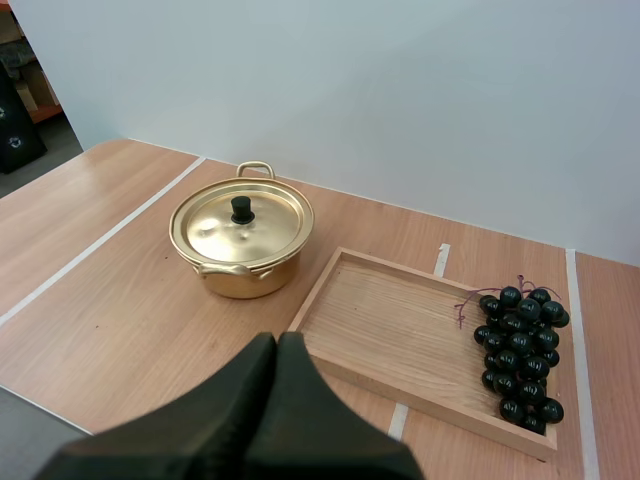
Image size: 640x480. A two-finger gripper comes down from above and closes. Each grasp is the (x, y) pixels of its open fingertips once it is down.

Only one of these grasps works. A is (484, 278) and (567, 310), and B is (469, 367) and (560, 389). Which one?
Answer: B

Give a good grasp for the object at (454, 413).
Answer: [[467, 339], [563, 377]]

